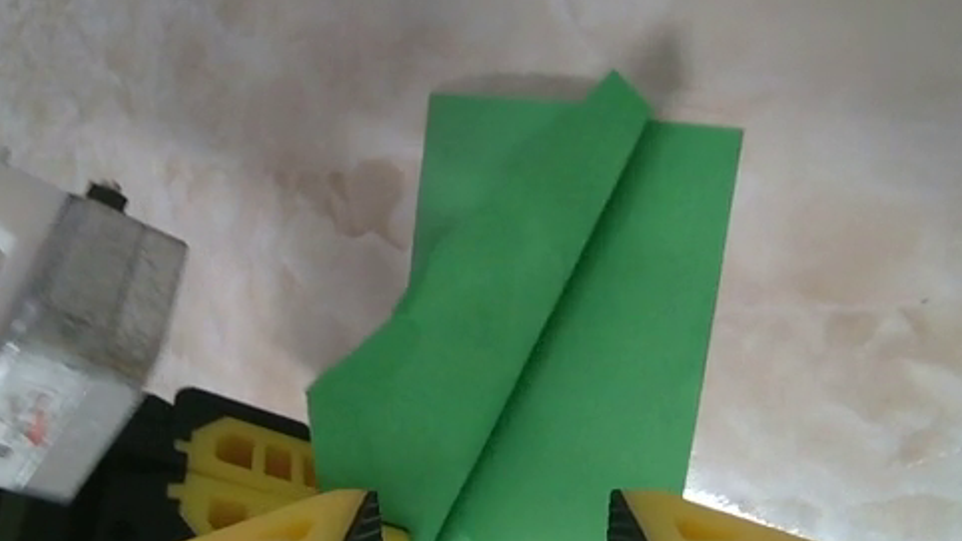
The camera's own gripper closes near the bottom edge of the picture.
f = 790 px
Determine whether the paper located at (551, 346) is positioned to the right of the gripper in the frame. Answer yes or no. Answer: Yes
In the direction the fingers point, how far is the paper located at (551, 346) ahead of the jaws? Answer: 9.6 cm
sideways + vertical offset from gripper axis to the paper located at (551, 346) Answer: Right 1.5 cm, then down 3.9 cm
